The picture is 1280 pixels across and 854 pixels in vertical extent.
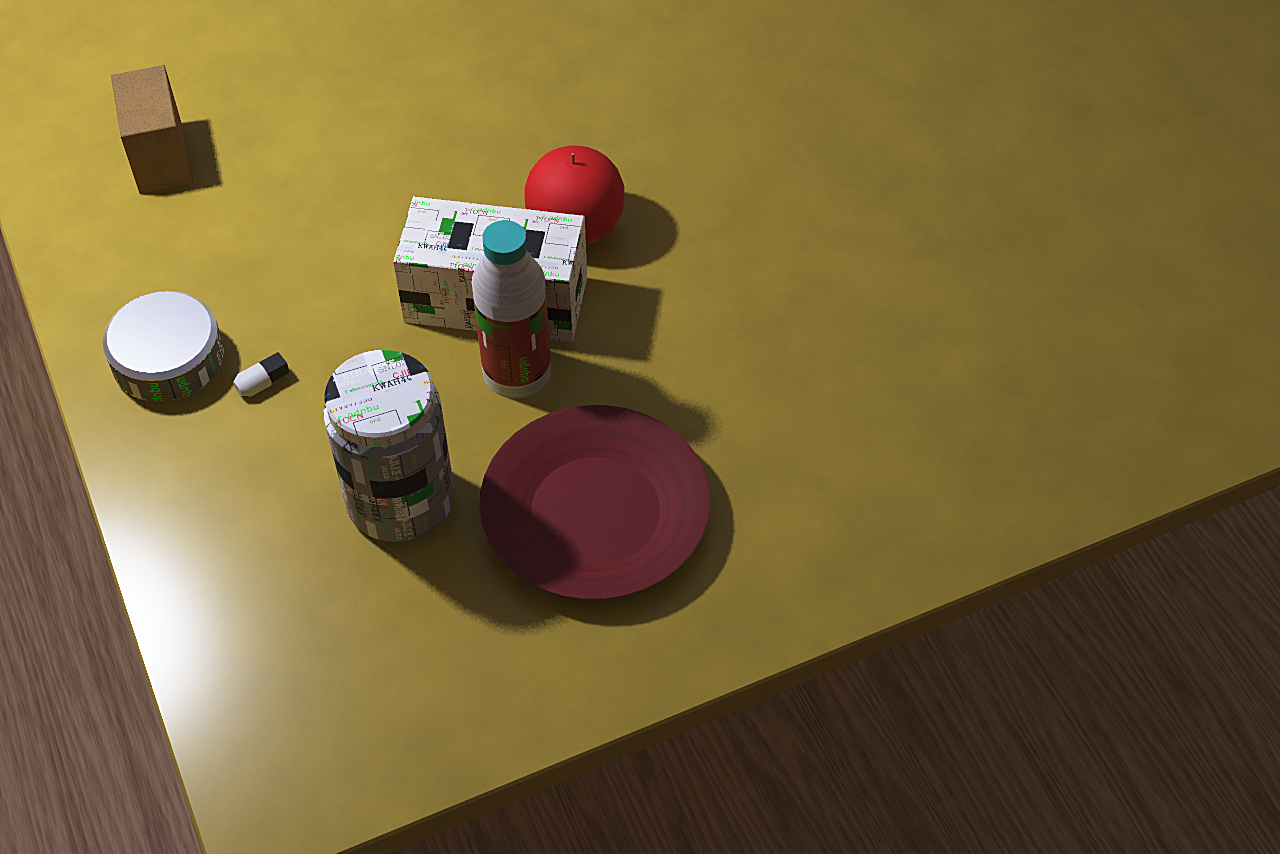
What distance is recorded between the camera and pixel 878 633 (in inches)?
49.23

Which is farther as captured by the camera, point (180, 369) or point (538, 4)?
point (538, 4)

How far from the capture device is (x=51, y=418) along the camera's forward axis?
2194 mm

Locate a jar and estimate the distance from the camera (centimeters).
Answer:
(389,445), 119.6 centimeters

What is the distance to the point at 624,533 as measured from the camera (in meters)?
1.292

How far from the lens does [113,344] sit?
4.438 ft

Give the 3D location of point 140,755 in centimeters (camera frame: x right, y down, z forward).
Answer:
(-53.2, 35.0, 193.7)

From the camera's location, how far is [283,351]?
1.393 metres

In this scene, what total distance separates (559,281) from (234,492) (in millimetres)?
282

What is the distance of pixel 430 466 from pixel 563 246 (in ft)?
0.719

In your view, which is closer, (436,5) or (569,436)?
(569,436)

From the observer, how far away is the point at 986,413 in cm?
135.7

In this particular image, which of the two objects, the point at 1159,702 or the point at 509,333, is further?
the point at 1159,702

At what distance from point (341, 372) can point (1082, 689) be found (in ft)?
3.518

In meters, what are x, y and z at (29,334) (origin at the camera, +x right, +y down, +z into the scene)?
(-0.761, -0.115, 2.268)

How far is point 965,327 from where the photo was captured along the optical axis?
1.404 m

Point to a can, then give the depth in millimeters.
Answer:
(163,346), 1352 millimeters

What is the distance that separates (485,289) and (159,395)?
0.271 metres

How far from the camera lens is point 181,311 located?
4.497 ft
